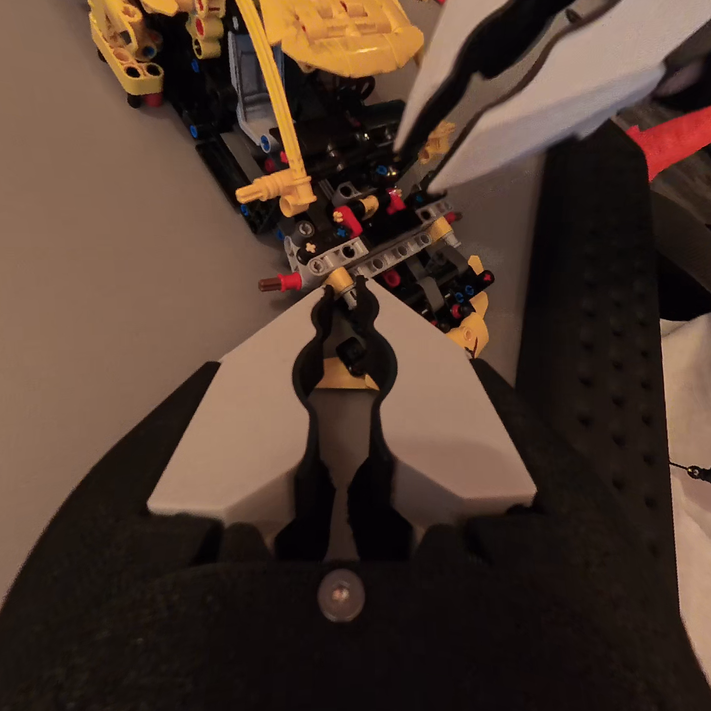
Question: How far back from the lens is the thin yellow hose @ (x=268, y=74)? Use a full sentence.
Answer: From the lens, the thin yellow hose @ (x=268, y=74) is about 11.4 centimetres away.

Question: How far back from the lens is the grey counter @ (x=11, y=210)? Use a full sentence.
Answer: From the lens, the grey counter @ (x=11, y=210) is about 12.7 centimetres away.

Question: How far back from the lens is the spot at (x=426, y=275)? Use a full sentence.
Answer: From the lens, the spot at (x=426, y=275) is about 17.0 centimetres away.

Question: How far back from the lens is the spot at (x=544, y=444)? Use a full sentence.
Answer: From the lens, the spot at (x=544, y=444) is about 7.7 centimetres away.

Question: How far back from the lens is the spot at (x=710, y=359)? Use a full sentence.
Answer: From the lens, the spot at (x=710, y=359) is about 25.8 centimetres away.

